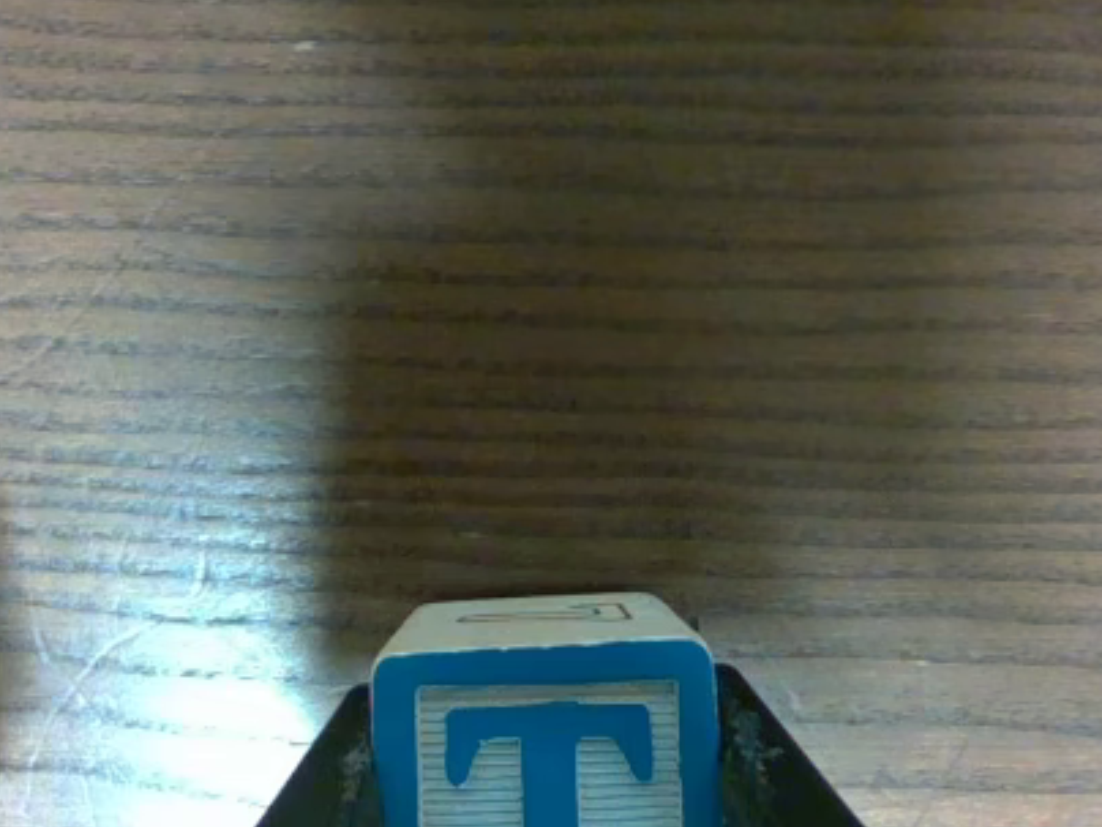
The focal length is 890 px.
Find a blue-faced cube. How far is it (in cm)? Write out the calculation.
Location: (546, 719)
Opposite edges: (380, 778), (715, 762)
Size in the image = √((715 - 380)² + (778 - 762)²) = 335 px
True size ≈ 2.9 cm
Distance from the camera = focal length × true size / size in the image = 890 × 2.9 / 335 = 7.7 cm
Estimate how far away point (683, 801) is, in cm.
7.6
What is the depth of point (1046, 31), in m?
0.098
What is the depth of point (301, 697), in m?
0.110
